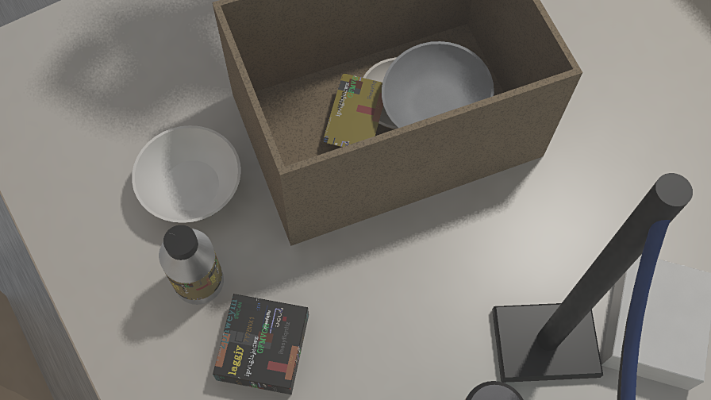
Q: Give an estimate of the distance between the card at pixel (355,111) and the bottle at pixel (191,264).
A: 26.4 centimeters.
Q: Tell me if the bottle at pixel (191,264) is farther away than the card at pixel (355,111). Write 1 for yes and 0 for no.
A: 0
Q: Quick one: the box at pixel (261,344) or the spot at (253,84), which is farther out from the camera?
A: The spot at (253,84).
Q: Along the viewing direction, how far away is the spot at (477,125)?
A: 80.2 centimeters.
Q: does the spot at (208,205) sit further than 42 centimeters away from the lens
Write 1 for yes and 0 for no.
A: 1
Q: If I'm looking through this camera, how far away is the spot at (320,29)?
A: 91.1 centimeters.
